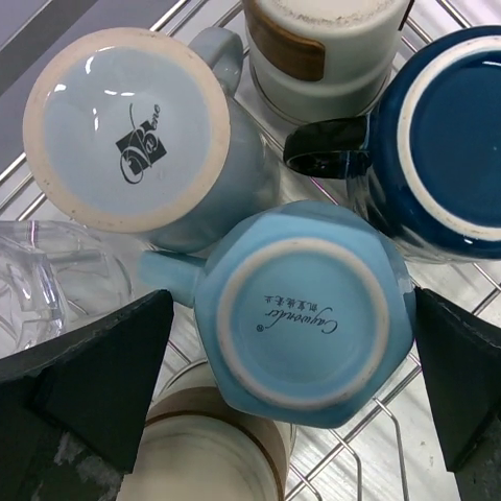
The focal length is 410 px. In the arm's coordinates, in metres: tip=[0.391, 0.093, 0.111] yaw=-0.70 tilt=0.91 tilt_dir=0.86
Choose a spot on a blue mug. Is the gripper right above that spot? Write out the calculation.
Blue mug: pixel (476, 161)
Going straight down, the gripper lands at: (287, 320)
Gap right in the picture ≈ 0.066 m
Gap up in the picture ≈ 0.055 m
Picture right, in the arm's axes = (cos(yaw), sin(yaw)) = (cos(-0.70), sin(-0.70)) = (0.765, -0.644)
Picture up, in the arm's axes = (-sin(yaw), cos(yaw)) = (0.644, 0.765)
Move = gap right * picture right + gap up * picture up = 0.066 * (0.765, -0.644) + 0.055 * (0.644, 0.765) = (0.086, 0.000) m
Goal = tip + move = (0.391, 0.093) + (0.086, 0.000) = (0.477, 0.093) m
Distance to move = sqrt(0.086^2 + 0.000^2) = 0.086 m
Lined up (within 0.02 m)? 0.086 >= 0.02, so no
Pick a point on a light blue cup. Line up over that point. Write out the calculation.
Light blue cup: pixel (142, 146)
Going straight down, the gripper lands at: (287, 320)
Gap right in the picture ≈ -0.048 m
Gap up in the picture ≈ 0.058 m
Picture right, in the arm's axes = (cos(yaw), sin(yaw)) = (cos(-0.70), sin(-0.70)) = (0.765, -0.644)
Picture up, in the arm's axes = (-sin(yaw), cos(yaw)) = (0.644, 0.765)
Move = gap right * picture right + gap up * picture up = -0.048 * (0.765, -0.644) + 0.058 * (0.644, 0.765) = (0.001, 0.075) m
Goal = tip + move = (0.391, 0.093) + (0.001, 0.075) = (0.392, 0.168) m
Distance to move = sqrt(0.001^2 + 0.075^2) = 0.075 m
Already lined up (within 0.02 m)? 0.075 >= 0.02, so no
